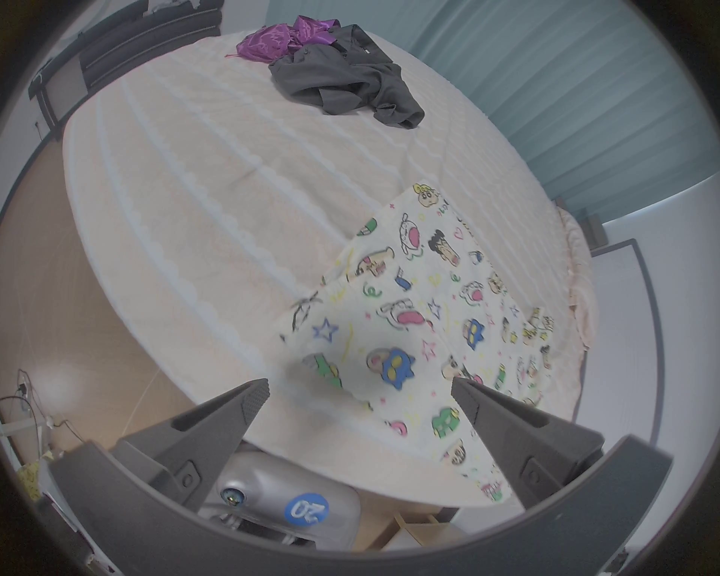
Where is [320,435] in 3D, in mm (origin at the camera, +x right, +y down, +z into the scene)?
(-39, 148, 165)

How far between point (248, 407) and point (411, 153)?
16.12 inches

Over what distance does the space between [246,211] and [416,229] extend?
214mm

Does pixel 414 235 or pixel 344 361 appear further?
pixel 414 235

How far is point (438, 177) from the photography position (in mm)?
318

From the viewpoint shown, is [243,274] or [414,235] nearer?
[243,274]

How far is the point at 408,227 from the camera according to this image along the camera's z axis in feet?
0.826

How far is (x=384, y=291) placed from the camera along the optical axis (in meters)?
0.212

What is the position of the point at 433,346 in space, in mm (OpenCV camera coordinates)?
(91, 71, 223)

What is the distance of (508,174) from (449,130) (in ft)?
0.958

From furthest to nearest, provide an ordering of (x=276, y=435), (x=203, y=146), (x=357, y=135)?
(x=357, y=135)
(x=203, y=146)
(x=276, y=435)

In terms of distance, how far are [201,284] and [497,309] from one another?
0.415 metres

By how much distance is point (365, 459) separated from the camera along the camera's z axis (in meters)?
0.175

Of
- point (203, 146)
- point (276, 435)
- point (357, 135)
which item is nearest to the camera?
point (276, 435)

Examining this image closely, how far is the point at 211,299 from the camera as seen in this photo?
0.507 ft

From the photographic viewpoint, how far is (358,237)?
21.7cm

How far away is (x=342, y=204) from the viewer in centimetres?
22.8

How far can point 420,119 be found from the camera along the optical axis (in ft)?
1.043

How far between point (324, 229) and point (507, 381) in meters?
0.398

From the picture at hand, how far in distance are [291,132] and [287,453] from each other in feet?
1.313

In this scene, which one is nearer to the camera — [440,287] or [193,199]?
[193,199]

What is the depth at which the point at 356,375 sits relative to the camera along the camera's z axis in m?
0.183

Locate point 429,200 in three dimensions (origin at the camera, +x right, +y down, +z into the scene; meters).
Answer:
(0.112, -0.139, 0.282)
